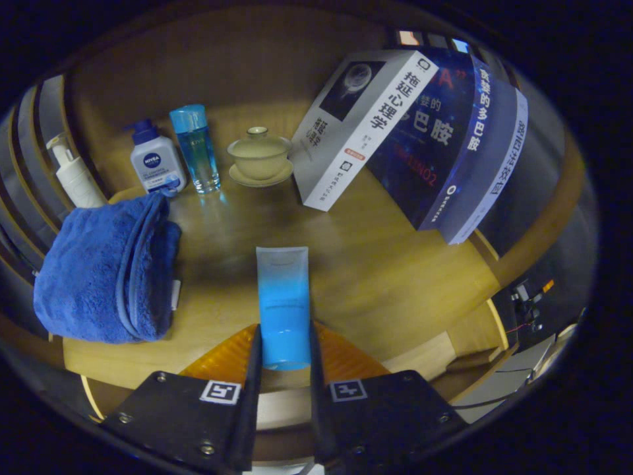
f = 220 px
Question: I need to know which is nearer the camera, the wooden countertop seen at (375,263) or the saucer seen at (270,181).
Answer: wooden countertop

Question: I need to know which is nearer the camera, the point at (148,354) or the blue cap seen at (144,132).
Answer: point at (148,354)

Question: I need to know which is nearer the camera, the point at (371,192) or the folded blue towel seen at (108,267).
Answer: folded blue towel seen at (108,267)

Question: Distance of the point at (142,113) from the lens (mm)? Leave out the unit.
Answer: 177

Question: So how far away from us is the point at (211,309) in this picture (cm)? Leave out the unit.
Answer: 15.7

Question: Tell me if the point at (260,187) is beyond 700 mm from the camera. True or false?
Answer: False

